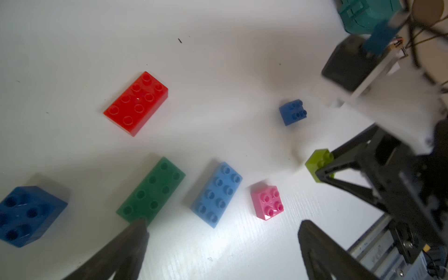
Which of the green brick at (151,191) and the red brick at (136,103) is closer to the fingertips?
green brick
